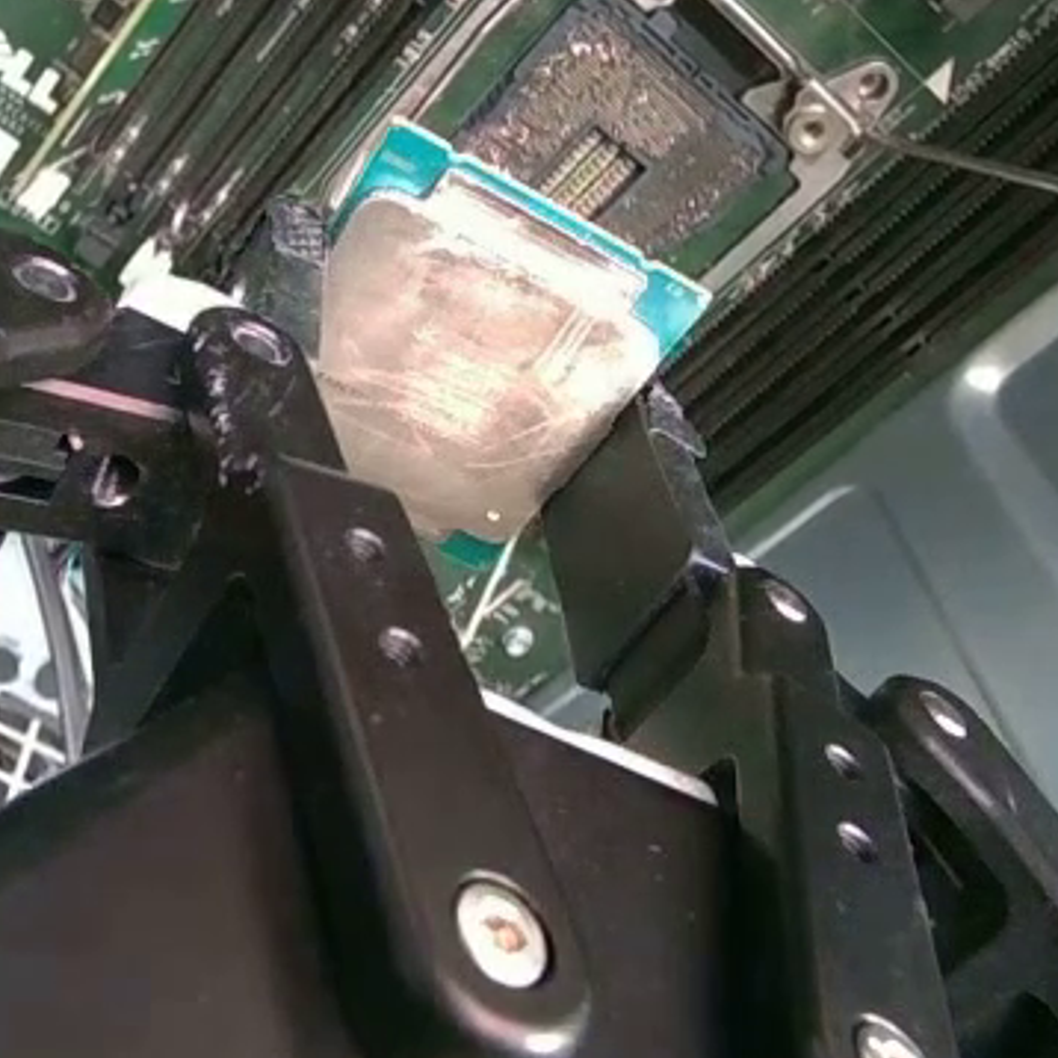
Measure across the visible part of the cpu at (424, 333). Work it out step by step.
Real size ~ 4.1 cm
Edge pixels: (323, 275), (599, 434)
Apparent size = sqrt((599 - 323)**2 + (434 - 275)**2) = 319 px
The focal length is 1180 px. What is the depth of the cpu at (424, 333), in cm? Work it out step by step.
Distance from the camera = focal length * real size / apparent size = 1180 * 4.1 / 319 = 15.2 cm
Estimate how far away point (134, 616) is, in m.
0.106
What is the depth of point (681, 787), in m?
0.092
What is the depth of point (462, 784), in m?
0.070
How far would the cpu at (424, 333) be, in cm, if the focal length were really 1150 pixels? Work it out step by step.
Distance from the camera = focal length * real size / apparent size = 1150 * 4.1 / 319 = 14.8 cm
